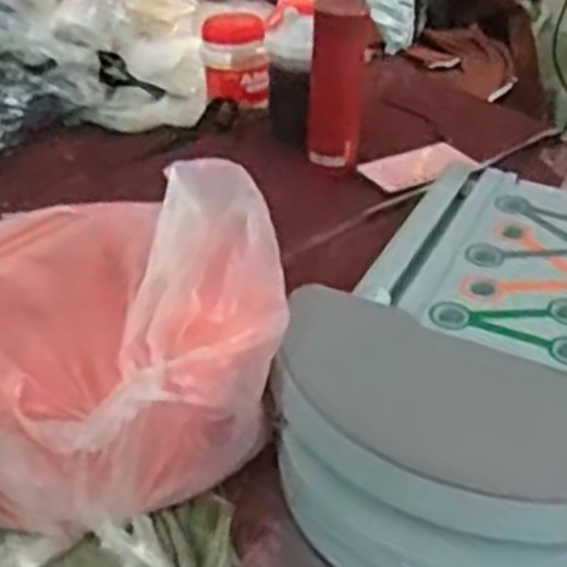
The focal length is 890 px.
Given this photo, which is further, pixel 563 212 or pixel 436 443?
pixel 563 212

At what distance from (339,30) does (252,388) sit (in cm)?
49.5

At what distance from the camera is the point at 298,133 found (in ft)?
3.664

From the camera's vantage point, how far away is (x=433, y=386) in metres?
0.663

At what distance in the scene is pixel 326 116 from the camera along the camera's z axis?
3.346 feet

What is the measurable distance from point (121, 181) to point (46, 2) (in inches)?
11.49

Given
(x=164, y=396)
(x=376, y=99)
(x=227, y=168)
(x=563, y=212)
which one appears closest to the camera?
(x=164, y=396)

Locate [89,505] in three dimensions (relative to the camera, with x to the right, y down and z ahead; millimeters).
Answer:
(-125, 142, 599)

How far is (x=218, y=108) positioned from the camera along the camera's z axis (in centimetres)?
114.3

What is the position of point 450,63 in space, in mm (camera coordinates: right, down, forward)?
(357, -470, 1854)

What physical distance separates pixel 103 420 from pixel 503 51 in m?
1.646

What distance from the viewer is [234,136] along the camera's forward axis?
114.2 cm

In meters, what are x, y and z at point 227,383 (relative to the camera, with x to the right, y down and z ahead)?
(-0.036, 0.065, 0.590)

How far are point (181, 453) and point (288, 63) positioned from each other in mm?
584

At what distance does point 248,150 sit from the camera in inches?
44.98

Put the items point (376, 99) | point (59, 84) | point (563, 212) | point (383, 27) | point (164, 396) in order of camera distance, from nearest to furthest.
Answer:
point (164, 396) → point (563, 212) → point (59, 84) → point (376, 99) → point (383, 27)

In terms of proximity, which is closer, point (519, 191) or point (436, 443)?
point (436, 443)

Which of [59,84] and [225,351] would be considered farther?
[59,84]

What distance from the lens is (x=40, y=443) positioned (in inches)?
22.28

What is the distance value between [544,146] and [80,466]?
77.4cm

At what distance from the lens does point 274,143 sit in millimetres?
1135

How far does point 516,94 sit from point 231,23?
3.440 ft

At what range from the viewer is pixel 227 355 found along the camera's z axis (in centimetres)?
58.6
